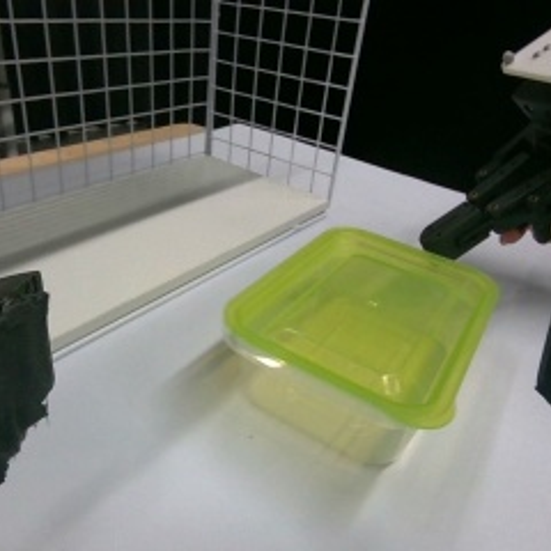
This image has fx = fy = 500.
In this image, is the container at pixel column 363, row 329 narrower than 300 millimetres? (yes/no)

yes

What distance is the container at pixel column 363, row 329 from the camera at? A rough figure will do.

299 millimetres

